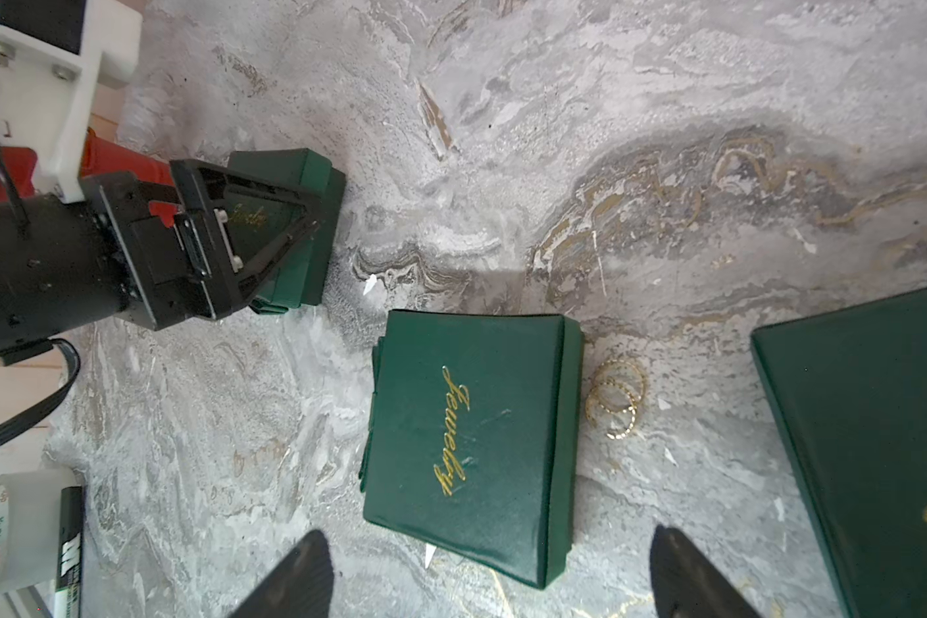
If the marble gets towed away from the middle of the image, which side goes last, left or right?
Left
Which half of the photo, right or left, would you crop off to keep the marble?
Left
